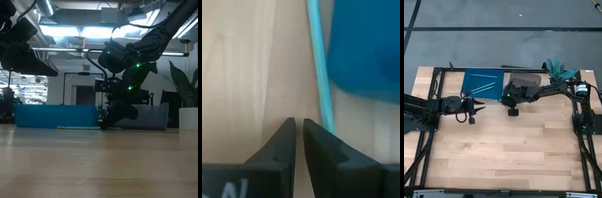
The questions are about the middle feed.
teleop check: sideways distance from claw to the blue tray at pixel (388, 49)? 0.036 meters to the right
